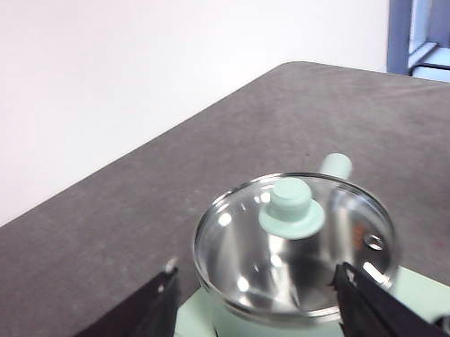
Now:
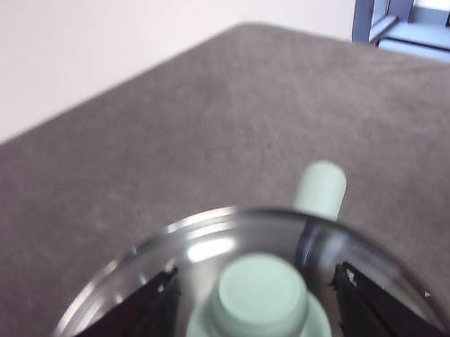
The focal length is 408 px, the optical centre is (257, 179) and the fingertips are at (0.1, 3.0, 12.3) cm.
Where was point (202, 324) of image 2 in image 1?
[266, 211]
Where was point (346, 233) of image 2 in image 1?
[341, 182]
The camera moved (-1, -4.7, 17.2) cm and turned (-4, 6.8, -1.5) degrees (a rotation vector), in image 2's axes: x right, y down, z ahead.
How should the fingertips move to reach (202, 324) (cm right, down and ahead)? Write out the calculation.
Same point in image 1: (266, 211)
Lens distortion: small
With the camera's turn undone = (266, 211) rotated by (4, -6.8, 1.5) degrees = (217, 182)
Shift in y = 182 − 324 = -142 px
Pixels from centre = 182 − 179 = 3 px
Depth = (focal length × move down − pixels from centre × move ahead) ÷ shift = (408 × (-4.7) − 3 × 17.2) ÷ (-142) = (-1917.6 − 51.6) ÷ (-142) = -1969.2 ÷ (-142) = 13.9 cm
Right of the camera = (x − centre x) × depth ÷ focal length = (202 − 257) × 13.9 ÷ 408 = -1.9 cm
Down from the camera = (y − centre y) × depth ÷ focal length = (324 − 179) × 13.9 ÷ 408 = 4.9 cm
Offset = (right, down, depth) − fingertips = (-1.9, 4.9, 13.9) − (0.1, 3.0, 12.3) = (-2.0, 1.9, 1.6) cm
Between the fingers? no
